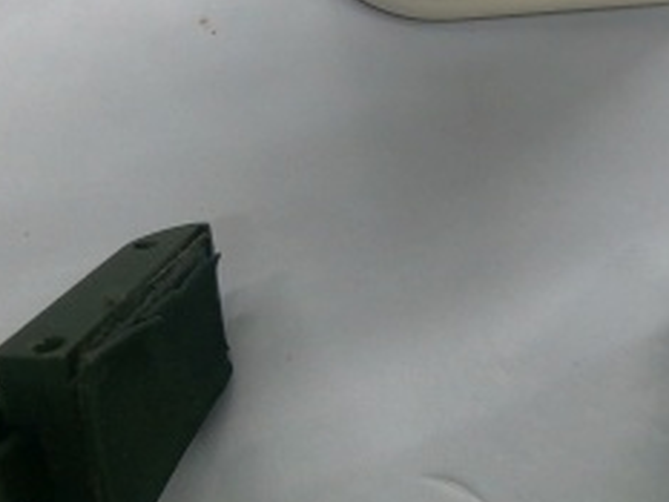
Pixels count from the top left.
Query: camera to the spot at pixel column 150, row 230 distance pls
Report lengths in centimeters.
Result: 11.8 centimeters.
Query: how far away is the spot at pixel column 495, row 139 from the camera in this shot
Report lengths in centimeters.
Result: 11.7 centimeters.
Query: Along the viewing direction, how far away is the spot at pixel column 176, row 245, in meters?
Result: 0.087 meters.
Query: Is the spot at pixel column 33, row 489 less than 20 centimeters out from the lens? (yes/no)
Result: Yes.
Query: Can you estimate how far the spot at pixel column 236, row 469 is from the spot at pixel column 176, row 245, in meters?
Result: 0.036 meters.
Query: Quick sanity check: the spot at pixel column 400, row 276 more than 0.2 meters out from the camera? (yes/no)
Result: No.
